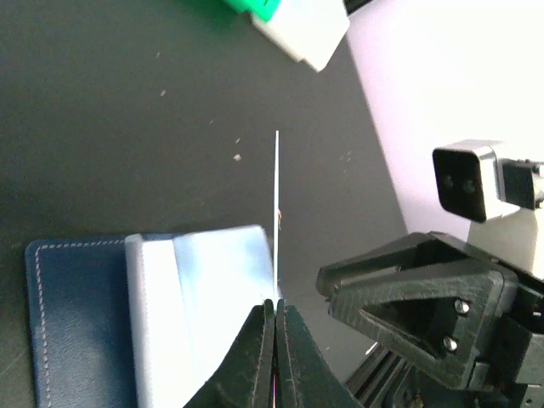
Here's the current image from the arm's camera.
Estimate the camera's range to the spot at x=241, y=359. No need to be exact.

Looking through the camera, the spot at x=241, y=359 is about 6cm away.

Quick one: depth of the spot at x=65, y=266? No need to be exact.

From where the picture was taken, the spot at x=65, y=266 is about 15cm away.

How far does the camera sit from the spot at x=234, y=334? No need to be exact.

The z-distance from the camera to the spot at x=234, y=334 is 21cm.

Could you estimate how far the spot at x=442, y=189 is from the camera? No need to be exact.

The range from the camera to the spot at x=442, y=189 is 20cm.

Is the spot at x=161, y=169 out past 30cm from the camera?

No

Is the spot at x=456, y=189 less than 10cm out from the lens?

No

